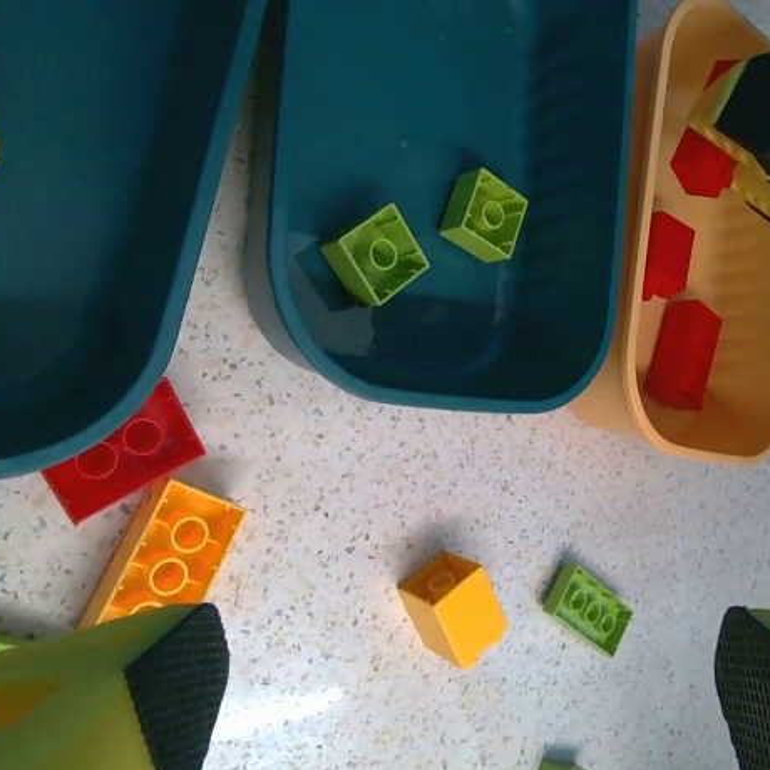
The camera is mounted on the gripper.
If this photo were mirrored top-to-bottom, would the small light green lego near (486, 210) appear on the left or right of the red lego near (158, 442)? right
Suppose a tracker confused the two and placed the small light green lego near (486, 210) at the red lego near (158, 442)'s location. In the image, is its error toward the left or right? left
